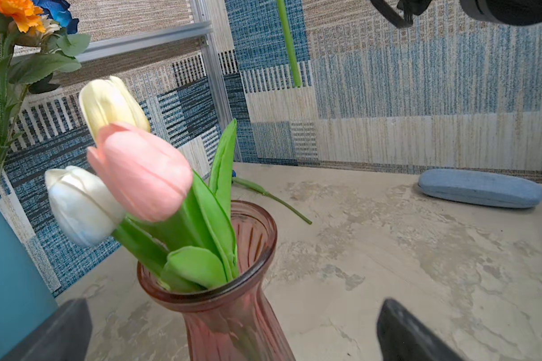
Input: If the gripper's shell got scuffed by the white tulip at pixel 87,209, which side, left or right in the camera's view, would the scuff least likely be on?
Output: Right
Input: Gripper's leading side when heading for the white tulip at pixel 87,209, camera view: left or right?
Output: Left
